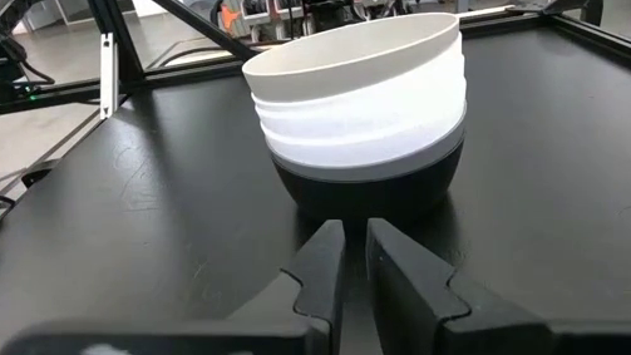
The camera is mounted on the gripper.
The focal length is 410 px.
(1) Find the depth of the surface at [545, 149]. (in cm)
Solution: 37.0 cm
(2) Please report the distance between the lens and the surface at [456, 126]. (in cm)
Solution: 28.0 cm
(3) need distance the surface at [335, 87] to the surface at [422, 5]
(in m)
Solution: 3.589 m
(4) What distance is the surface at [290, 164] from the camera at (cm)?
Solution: 29.2 cm
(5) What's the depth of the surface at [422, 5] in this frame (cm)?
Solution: 341.8 cm
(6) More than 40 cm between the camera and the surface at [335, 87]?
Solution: No
